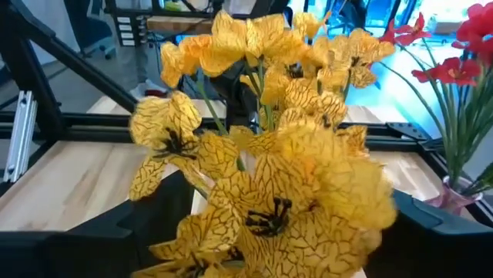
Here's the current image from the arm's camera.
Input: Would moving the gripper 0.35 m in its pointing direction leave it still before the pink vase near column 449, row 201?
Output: no
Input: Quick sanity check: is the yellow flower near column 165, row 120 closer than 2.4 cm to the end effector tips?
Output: no
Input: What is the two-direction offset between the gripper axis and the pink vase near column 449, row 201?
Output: Go 22.8 cm right and 11.7 cm down.
